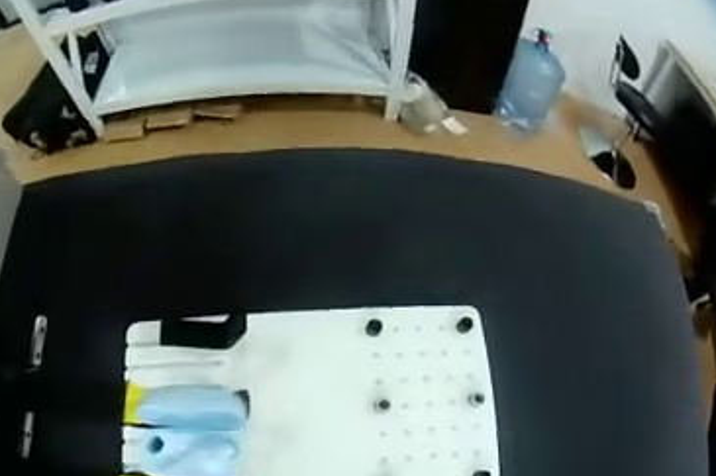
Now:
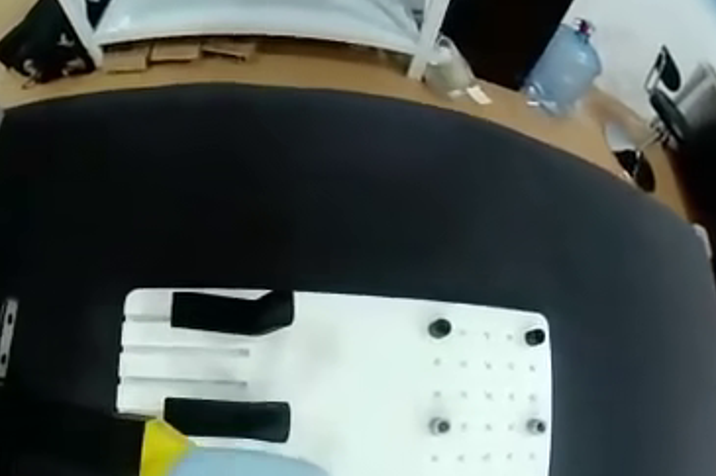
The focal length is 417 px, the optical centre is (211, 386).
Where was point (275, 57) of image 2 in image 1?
[260, 115]
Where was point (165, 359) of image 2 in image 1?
[159, 373]
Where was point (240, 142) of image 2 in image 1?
[209, 203]
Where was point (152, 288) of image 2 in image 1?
[146, 321]
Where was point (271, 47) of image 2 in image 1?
[256, 106]
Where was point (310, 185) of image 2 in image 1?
[264, 230]
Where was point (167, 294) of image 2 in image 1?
[157, 324]
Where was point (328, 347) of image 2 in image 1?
[284, 353]
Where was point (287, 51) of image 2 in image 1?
[271, 108]
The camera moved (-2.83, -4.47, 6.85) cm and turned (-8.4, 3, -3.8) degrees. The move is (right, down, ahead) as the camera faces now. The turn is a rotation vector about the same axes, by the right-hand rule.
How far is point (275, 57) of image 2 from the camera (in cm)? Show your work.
Match in image 1: (260, 115)
Lens distortion: too large to triangulate
Depth by eye ≈ 106.7 cm
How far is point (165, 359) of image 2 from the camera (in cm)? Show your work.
Match in image 1: (159, 373)
Lens distortion: small
With the camera's turn undone = (159, 373) rotated by (8.4, -3, 3.8) degrees = (139, 306)
Parallax in y = 306 - 359 = -53 px
Pixels from centre = 306 - 386 = -80 px
Depth = (focal length · move down - pixels from centre · move ahead) / parallax = (417 · (-4.47) - (-80) · 6.85) / (-53) = (-1863.99 - (-548)) / (-53) = -1315.99 / (-53) = 24.8 cm
